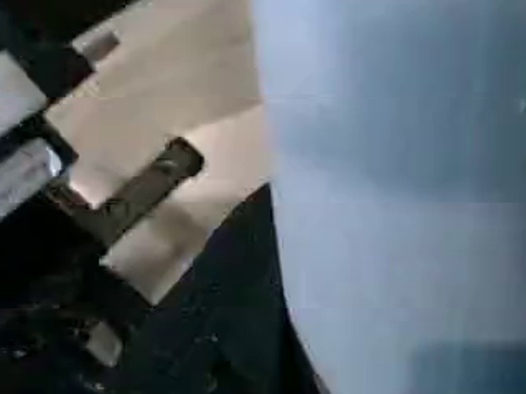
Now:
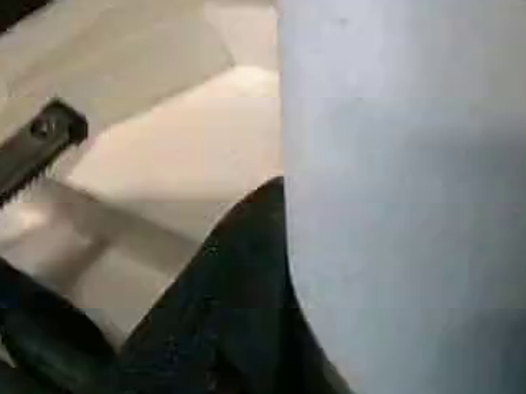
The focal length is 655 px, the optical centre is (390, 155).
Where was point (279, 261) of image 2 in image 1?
on the gripper
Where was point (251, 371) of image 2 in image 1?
on the gripper
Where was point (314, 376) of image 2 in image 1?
on the gripper
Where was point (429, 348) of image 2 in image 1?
out of view
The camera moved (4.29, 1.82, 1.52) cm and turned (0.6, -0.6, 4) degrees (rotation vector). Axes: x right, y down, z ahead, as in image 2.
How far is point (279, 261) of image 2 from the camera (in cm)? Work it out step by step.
Match in image 1: it moves with the camera, so can't triangulate
Depth: about 7.8 cm
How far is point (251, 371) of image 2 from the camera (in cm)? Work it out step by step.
Match in image 1: it moves with the camera, so can't triangulate
Depth: about 6.7 cm
